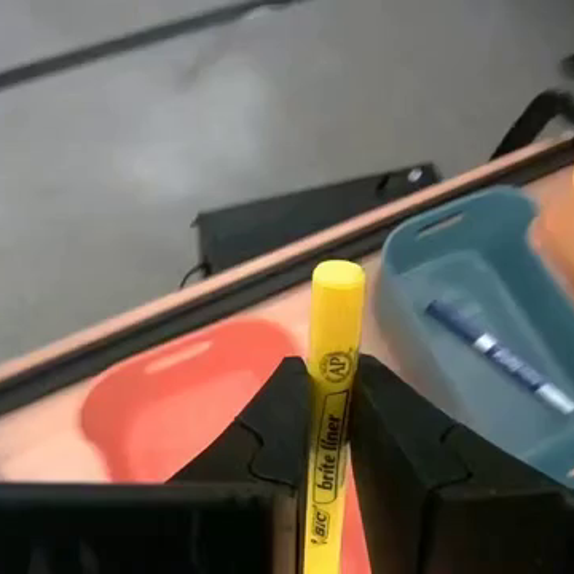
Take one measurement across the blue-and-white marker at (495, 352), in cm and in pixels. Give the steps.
True size ~ 13.4 cm
Edges: (430, 301), (571, 411)
Size in the image = sqrt((571 - 430)**2 + (411 - 301)**2) = 179 px
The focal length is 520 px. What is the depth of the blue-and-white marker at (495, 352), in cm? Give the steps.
Depth = focal length * true size / size in the image = 520 * 13.4 / 179 = 38.9 cm
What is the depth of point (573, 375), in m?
0.405
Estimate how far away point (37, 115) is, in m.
1.441
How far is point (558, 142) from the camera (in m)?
0.493
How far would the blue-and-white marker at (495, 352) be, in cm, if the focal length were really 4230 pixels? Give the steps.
Depth = focal length * true size / size in the image = 4230 * 13.4 / 179 = 316.7 cm
